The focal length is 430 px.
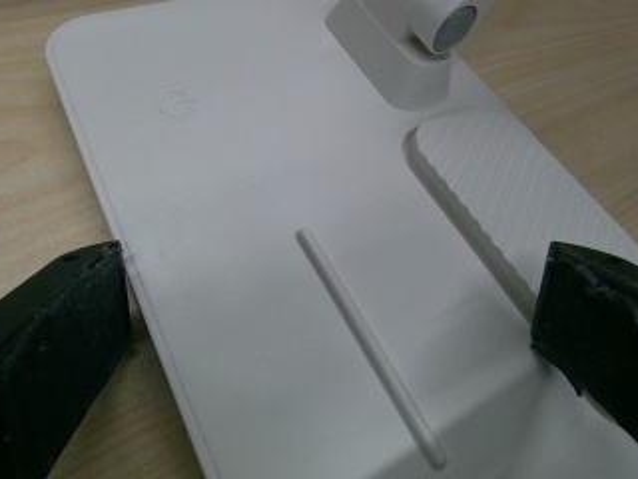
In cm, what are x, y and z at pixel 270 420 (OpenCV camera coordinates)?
(-1.0, 3.6, 8.6)

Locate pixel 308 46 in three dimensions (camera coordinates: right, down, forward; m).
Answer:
(-0.004, -0.062, 0.139)

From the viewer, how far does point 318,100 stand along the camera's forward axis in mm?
126

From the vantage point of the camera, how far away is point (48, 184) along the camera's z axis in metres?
0.11

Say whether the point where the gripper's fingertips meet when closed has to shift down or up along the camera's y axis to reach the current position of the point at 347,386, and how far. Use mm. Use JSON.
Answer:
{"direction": "down", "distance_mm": 21}

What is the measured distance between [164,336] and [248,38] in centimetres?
9.6

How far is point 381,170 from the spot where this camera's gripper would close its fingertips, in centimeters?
2.9

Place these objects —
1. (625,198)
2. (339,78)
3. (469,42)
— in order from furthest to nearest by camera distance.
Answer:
(469,42)
(625,198)
(339,78)

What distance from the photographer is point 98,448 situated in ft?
0.27

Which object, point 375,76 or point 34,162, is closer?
point 34,162

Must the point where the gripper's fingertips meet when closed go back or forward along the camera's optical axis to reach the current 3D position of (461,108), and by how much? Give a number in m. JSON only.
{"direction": "forward", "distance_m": 0.027}

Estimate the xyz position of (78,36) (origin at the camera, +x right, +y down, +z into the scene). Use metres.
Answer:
(-0.069, -0.058, 0.120)

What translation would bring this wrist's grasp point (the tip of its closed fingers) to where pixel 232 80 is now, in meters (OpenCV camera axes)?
(-0.028, -0.053, 0.009)

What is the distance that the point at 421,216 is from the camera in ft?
0.36

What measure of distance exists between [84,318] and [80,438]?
0.03 meters

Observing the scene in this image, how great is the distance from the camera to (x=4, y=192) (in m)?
0.10

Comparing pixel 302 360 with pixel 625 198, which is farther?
pixel 625 198

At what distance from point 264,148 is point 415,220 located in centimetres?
4.0

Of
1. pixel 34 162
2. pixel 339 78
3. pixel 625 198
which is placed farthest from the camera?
pixel 625 198

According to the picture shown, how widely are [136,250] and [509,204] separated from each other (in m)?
0.10

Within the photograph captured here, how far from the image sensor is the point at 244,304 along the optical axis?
0.09 metres

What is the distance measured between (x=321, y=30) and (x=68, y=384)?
0.421ft

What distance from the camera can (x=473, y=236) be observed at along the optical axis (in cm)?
11.7

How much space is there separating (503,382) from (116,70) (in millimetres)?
125

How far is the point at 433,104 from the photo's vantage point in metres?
0.14

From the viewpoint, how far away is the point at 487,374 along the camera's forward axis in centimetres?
9.1

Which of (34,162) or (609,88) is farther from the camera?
(609,88)
